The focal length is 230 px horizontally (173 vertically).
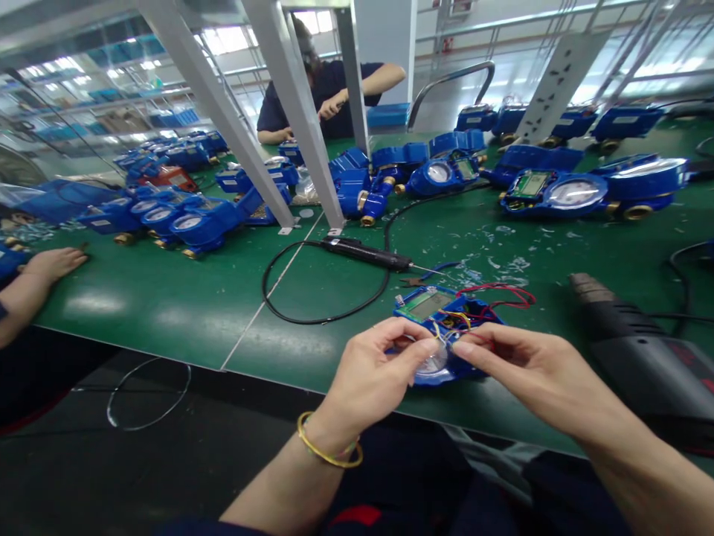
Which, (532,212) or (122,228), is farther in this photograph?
(122,228)

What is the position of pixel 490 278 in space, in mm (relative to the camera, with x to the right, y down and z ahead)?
(227, 23, 410)

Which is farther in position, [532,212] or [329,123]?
[329,123]

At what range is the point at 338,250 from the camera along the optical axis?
0.487 meters

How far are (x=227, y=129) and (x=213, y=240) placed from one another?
11.38 inches

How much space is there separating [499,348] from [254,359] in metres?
0.331

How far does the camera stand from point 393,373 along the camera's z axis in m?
0.177

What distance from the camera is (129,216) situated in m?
0.566

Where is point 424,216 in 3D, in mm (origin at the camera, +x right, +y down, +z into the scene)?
(158, -162, 560)

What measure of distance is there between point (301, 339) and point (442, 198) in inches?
21.84

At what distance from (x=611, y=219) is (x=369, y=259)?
48.9 centimetres

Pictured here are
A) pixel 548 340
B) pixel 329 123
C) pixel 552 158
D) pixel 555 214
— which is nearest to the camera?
pixel 548 340

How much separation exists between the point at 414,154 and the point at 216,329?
0.691m

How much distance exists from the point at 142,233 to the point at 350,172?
2.068ft

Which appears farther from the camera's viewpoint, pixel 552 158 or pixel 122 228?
pixel 122 228

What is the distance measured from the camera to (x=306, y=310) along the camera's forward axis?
0.400 meters

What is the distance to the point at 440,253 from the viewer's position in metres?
0.467

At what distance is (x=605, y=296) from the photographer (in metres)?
0.312

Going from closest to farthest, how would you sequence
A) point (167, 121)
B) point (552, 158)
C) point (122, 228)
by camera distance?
point (552, 158) → point (122, 228) → point (167, 121)

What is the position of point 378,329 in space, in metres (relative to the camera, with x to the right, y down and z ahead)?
(0.018, 0.072, 0.204)

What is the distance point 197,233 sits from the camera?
0.492 meters

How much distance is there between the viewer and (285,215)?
1.793 feet

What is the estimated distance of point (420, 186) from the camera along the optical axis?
576 mm
